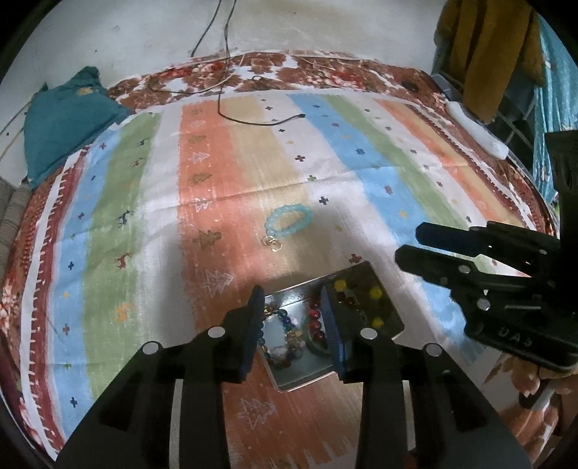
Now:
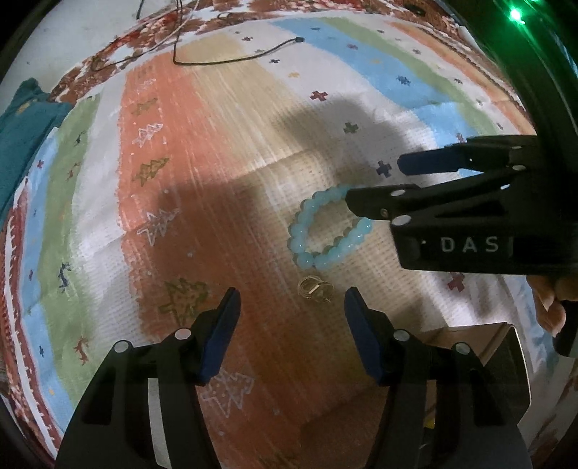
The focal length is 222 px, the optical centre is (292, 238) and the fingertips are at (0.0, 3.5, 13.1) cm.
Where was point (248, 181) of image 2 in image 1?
[252, 194]
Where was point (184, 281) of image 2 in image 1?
[209, 231]
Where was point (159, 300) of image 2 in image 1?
[193, 236]
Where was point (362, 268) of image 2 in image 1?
[298, 241]
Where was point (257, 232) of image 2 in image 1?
[251, 218]
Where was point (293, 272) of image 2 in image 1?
[264, 236]
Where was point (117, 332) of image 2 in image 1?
[159, 249]
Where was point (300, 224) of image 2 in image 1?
[272, 218]
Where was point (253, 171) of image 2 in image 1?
[255, 191]
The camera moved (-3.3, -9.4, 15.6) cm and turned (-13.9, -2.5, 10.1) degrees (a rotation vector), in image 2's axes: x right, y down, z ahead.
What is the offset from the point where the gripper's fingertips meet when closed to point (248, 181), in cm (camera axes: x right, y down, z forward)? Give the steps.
Same point in image 1: (252, 194)
Lens distortion: small
Without the rotation = (252, 194) rotated by (13.9, 2.5, -10.1) degrees = (247, 143)
Parallax in y = 143 - 181 = -38 px
Pixels from centre = 143 - 238 = -95 px
Depth = (focal length * move down - pixels from centre * move ahead) / parallax = (222 * (-9.4) - (-95) * 15.6) / (-38) = (-2086.8 - (-1482)) / (-38) = -604.8 / (-38) = 15.9 cm
Right of the camera: about -3.3 cm
Down from the camera: about -4.2 cm
From the fingertips = (right, down, depth) - fingertips = (-3.3, -4.2, 15.9) - (0.0, 3.5, 13.1) = (-3.3, -7.7, 2.8) cm
If I closed now, would that point be between the fingertips? no
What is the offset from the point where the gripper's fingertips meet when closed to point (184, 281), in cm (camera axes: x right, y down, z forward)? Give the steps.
Same point in image 1: (209, 231)
Lens distortion: large, but it has little effect on this depth
Without the rotation = (209, 231) rotated by (13.9, 2.5, -10.1) degrees = (213, 191)
Parallax in y = 191 - 281 = -90 px
Pixels from centre = 191 - 238 = -47 px
Depth = (focal length * move down - pixels from centre * move ahead) / parallax = (222 * (-9.4) - (-47) * 15.6) / (-90) = (-2086.8 - (-733.2)) / (-90) = -1353.6 / (-90) = 15.0 cm
Right of the camera: about -8.1 cm
Down from the camera: about 3.3 cm
From the fingertips = (right, down, depth) - fingertips = (-8.1, 3.3, 15.0) - (0.0, 3.5, 13.1) = (-8.1, -0.2, 1.9) cm
If I closed now, would that point be between the fingertips? no
